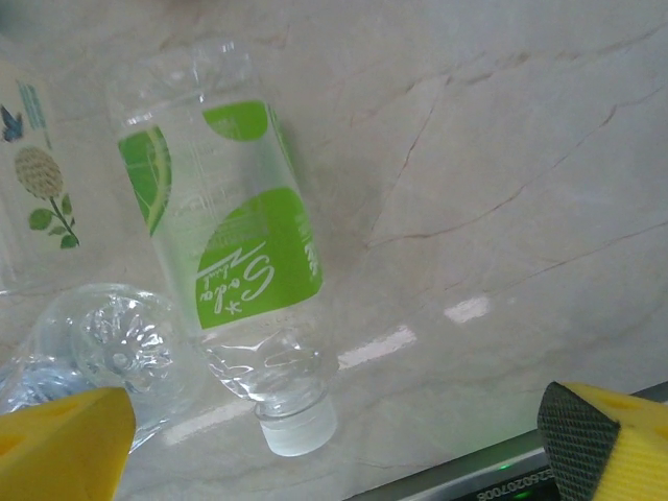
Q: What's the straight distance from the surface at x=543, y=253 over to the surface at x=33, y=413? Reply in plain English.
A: 19.8 centimetres
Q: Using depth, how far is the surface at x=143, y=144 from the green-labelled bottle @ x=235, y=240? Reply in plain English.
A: approx 4.3 centimetres
